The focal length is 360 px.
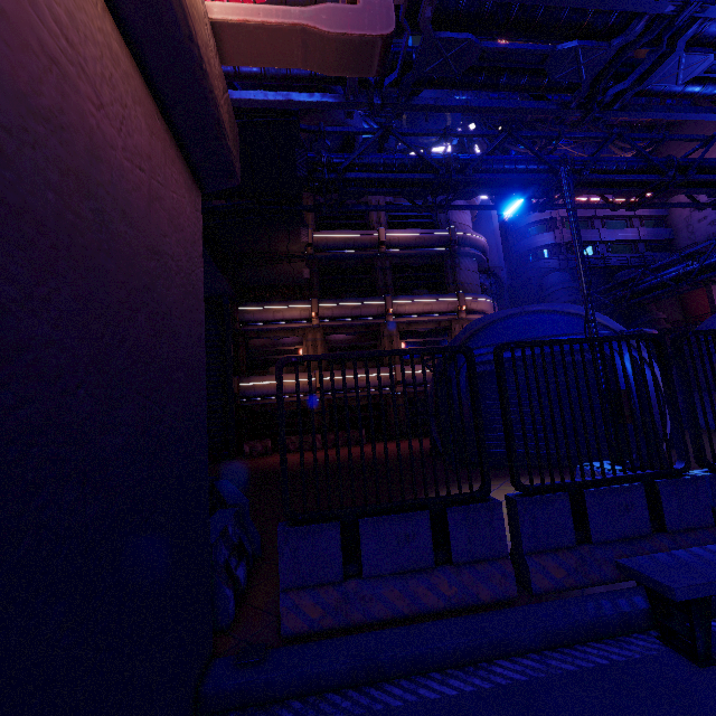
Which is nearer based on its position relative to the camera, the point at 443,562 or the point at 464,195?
the point at 443,562

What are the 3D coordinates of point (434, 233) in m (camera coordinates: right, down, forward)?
(5.28, -8.60, 24.67)

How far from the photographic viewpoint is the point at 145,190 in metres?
2.54

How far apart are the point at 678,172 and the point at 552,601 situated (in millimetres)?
20070

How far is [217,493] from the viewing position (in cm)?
684

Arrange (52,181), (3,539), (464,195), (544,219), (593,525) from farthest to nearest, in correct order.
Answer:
(544,219) → (464,195) → (593,525) → (52,181) → (3,539)

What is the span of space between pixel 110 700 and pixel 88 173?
2633mm

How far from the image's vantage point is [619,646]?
3.19 metres

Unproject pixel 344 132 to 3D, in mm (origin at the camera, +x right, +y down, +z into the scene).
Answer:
(-538, -8668, 13766)

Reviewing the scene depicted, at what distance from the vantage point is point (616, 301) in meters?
28.9

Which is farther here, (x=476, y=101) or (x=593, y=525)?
(x=476, y=101)

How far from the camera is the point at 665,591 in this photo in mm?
2930

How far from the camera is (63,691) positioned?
1440mm

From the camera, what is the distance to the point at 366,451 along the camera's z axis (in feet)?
59.0

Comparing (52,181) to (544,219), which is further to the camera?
(544,219)

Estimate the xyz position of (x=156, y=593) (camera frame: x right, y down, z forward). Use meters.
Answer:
(-1.29, 1.51, 2.29)

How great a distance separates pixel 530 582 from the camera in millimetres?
3904

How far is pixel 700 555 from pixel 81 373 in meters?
5.13

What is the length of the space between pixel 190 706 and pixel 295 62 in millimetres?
6034

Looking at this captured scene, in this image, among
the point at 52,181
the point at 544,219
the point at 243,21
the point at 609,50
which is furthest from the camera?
the point at 544,219

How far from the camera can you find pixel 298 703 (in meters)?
2.86

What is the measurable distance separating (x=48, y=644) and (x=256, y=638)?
9.09 ft

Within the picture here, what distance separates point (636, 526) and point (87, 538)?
17.5ft
